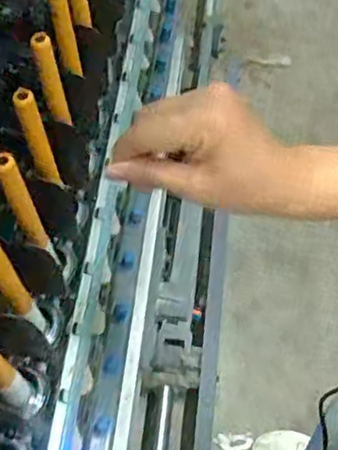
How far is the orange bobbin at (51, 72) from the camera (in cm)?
59.1
